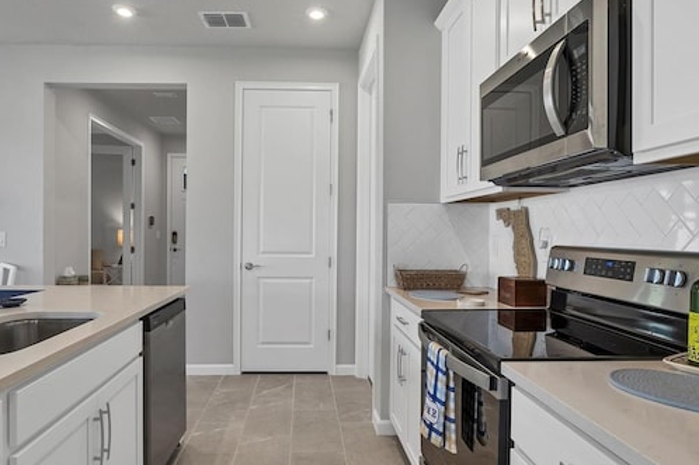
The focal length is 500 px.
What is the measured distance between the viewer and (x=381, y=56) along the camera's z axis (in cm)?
292

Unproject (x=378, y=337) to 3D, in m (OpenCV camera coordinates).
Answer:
(0.16, 0.61, 2.91)

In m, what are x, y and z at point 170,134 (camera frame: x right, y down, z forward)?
(-2.55, -1.40, 6.92)

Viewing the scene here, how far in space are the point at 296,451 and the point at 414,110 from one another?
199cm

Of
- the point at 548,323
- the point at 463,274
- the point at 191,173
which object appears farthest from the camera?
the point at 191,173

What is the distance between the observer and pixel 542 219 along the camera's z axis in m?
2.31

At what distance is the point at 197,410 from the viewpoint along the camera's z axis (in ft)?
10.4

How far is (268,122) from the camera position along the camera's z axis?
13.0 feet

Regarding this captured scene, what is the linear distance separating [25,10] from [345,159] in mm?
2465

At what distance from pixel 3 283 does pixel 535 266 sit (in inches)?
152

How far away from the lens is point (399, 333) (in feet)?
8.35

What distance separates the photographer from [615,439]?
806mm

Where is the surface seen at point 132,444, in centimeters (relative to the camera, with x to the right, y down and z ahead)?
(-85, 83, 188)

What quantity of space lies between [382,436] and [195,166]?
8.05 ft

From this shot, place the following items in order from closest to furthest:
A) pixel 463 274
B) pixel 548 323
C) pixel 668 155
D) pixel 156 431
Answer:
pixel 668 155
pixel 548 323
pixel 156 431
pixel 463 274

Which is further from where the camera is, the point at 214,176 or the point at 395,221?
the point at 214,176

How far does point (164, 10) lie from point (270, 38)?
2.66ft

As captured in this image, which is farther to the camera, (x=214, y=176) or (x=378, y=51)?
(x=214, y=176)

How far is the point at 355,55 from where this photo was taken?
4037mm

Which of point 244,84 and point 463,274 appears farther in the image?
point 244,84

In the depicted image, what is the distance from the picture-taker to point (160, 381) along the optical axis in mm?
2182

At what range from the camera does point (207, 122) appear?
3.91 metres

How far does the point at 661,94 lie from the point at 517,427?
0.82 m
